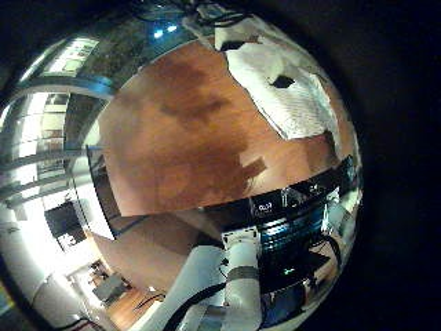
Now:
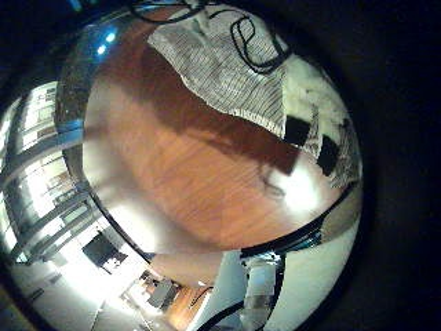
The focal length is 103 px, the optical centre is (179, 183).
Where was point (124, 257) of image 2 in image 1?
[82, 238]
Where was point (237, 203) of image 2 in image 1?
[241, 152]
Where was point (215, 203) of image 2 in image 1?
[228, 150]
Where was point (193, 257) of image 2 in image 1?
[154, 256]
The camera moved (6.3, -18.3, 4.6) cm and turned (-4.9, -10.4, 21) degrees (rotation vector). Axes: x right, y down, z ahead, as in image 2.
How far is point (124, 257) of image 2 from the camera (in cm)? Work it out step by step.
Same point in image 1: (82, 238)
Lens distortion: too large to triangulate
Estimated depth ≈ 468.9 cm
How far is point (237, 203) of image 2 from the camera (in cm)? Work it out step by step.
Same point in image 1: (241, 152)
Lens distortion: too large to triangulate
Estimated depth ≈ 14.4 cm
